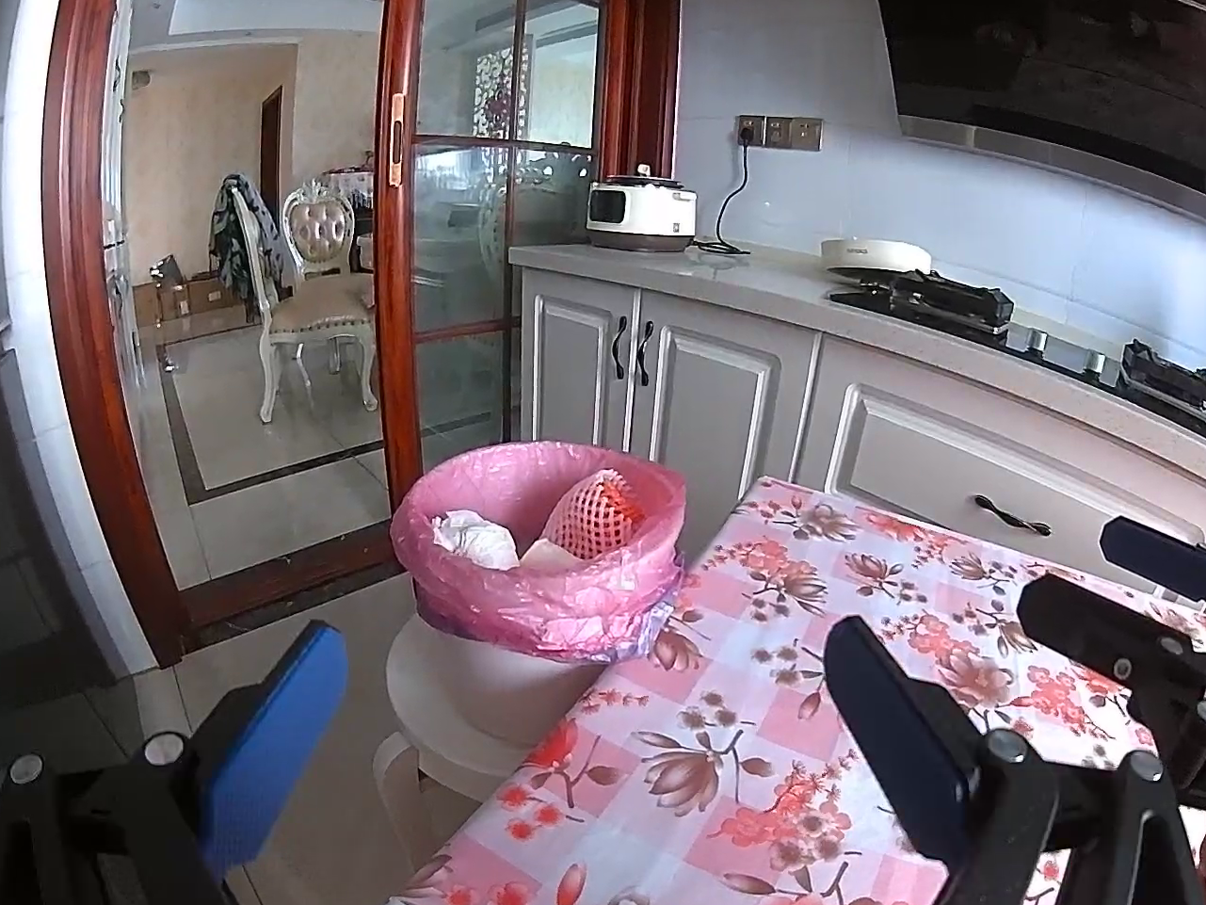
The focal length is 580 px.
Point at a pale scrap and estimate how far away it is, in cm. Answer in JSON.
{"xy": [547, 554], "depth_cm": 48.9}
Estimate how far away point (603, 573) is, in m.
0.399
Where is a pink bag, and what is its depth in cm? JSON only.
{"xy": [486, 597], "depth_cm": 39.9}
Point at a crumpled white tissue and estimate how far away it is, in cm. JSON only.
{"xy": [481, 539], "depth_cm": 45.6}
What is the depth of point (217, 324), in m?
3.904
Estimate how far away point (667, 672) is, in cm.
41.8
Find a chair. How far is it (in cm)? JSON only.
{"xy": [315, 314], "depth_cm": 235.9}
